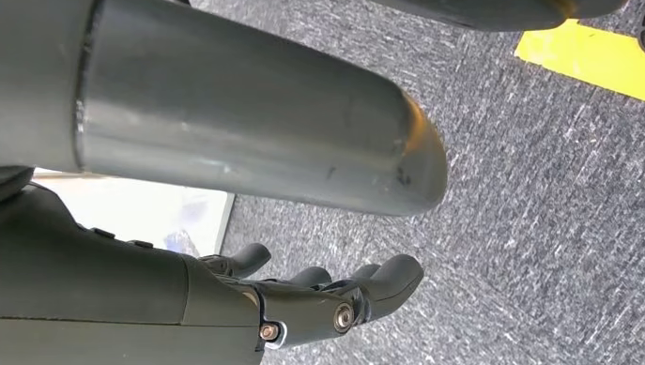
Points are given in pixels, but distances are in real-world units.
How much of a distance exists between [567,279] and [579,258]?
2.5 centimetres

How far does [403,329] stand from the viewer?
58.0 centimetres

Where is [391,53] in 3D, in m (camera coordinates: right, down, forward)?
(0.098, -0.184, 0.596)

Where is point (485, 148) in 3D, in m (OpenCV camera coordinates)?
(0.193, -0.040, 0.502)

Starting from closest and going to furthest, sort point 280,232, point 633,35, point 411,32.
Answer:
point 633,35 → point 411,32 → point 280,232

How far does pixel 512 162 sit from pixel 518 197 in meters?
0.040

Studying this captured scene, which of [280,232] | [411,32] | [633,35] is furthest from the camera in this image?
[280,232]

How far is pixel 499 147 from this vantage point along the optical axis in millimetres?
490

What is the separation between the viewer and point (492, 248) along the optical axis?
0.496 metres

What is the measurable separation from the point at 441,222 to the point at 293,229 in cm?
28.4

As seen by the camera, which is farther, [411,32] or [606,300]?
[411,32]

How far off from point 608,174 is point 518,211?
94 mm

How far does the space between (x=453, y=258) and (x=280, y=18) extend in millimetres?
518

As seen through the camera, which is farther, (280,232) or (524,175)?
(280,232)

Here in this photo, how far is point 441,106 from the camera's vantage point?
1.775 feet

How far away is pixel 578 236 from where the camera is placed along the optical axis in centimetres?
43.5

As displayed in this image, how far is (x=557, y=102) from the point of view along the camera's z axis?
447 millimetres

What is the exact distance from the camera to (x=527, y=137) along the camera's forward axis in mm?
468

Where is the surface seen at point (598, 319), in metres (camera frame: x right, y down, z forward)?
(0.273, 0.136, 0.423)

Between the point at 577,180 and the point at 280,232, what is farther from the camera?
the point at 280,232

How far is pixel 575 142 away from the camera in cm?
43.6

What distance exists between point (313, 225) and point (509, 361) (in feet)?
1.123

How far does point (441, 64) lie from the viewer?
1.774 feet
